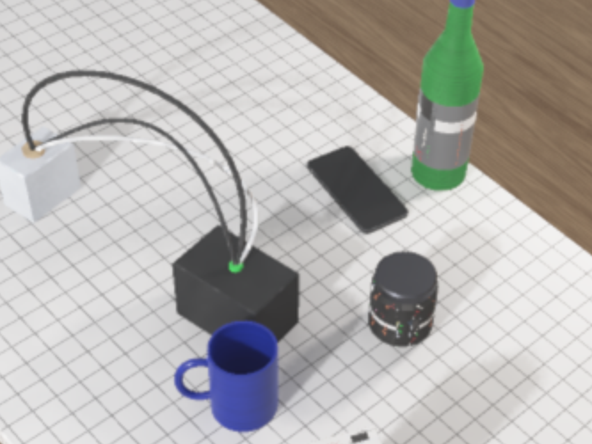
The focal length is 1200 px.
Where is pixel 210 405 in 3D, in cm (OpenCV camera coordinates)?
(-9.4, 20.5, 135.6)

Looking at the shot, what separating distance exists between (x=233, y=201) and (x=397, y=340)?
1.023 ft

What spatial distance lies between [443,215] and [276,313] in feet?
1.01

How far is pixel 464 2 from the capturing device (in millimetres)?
1399

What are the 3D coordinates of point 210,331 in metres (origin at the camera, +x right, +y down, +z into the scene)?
(-0.098, 0.127, 1.420)

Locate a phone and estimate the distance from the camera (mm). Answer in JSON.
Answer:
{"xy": [358, 189], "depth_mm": 1585}

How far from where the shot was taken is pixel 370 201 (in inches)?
61.81

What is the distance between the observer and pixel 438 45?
145.8 centimetres

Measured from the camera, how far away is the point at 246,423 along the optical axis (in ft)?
4.34

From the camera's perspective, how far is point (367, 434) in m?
1.11

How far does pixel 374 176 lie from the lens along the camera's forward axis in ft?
5.25

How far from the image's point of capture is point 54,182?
153.8 centimetres

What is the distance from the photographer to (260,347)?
133.3cm

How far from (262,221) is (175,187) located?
0.417ft

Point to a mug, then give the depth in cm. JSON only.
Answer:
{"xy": [237, 393], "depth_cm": 128.3}

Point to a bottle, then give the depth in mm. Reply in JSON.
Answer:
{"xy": [448, 98], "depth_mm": 1478}
